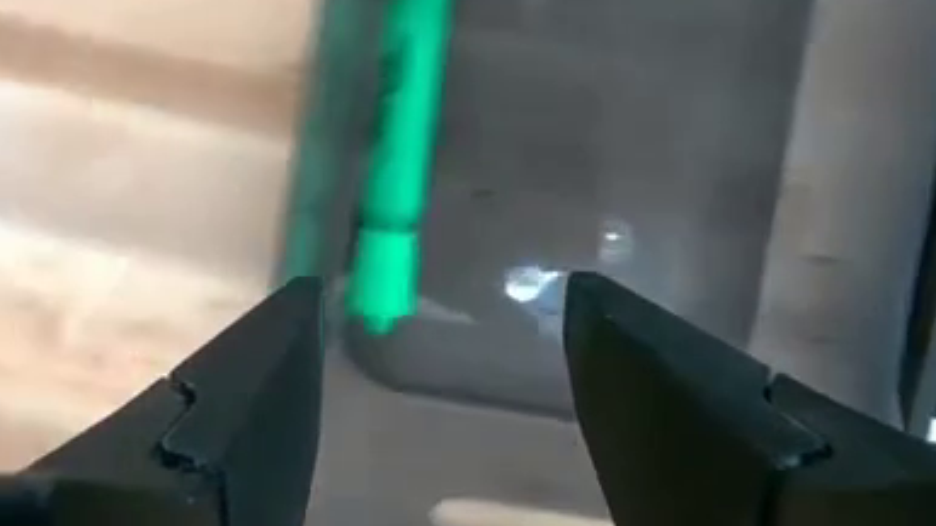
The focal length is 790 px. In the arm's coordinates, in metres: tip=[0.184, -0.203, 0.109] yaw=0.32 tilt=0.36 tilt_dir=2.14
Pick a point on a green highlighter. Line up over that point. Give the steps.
Green highlighter: pixel (381, 279)
Going straight down, the gripper lands at: (453, 228)
Offset right in the picture ≈ -0.019 m
Offset up in the picture ≈ -0.013 m
Picture right, in the arm's axes = (cos(yaw), sin(yaw)) = (cos(0.32), sin(0.32)) = (0.949, 0.315)
Picture up, in the arm's axes = (-sin(yaw), cos(yaw)) = (-0.315, 0.949)
Move = offset right * picture right + offset up * picture up = -0.019 * (0.949, 0.315) + (-0.013) * (-0.315, 0.949) = (-0.014, -0.018) m
New position = tip + move = (0.184, -0.203) + (-0.014, -0.018) = (0.170, -0.221) m
Distance to move = sqrt((-0.014)^2 + (-0.018)^2) = 0.023 m
Already lined up (within 0.02 m)? 0.023 >= 0.02, so no
